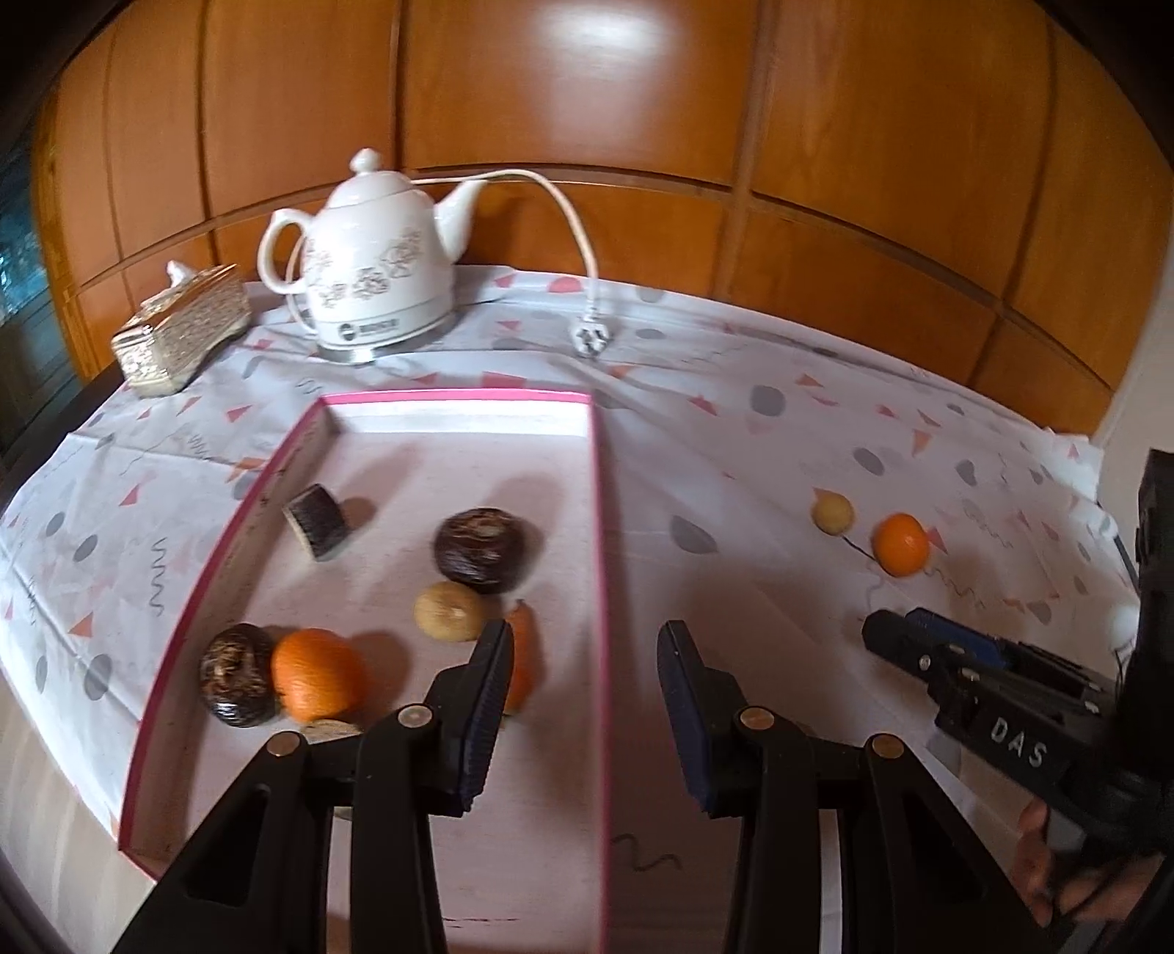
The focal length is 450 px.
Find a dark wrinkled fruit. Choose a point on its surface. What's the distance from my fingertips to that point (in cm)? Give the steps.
Where the fingertips would meet: at (581, 629), depth ≈ 13.1 cm
Dark wrinkled fruit: at (478, 548), depth ≈ 18.7 cm
Forward = object depth − fingertip depth = 18.7 − 13.1 = 5.6 cm
Right of the fingertips ≈ -4.3 cm
Down from the fingertips ≈ -1.9 cm
Straight-line distance = √(forward² + right² + down²) = √(5.6² + (-4.3)² + (-1.9)²) = 7.3 cm
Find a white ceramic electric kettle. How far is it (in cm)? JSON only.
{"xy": [381, 249], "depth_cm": 29.7}
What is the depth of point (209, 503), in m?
0.226
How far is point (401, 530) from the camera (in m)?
0.220
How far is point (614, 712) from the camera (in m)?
0.165
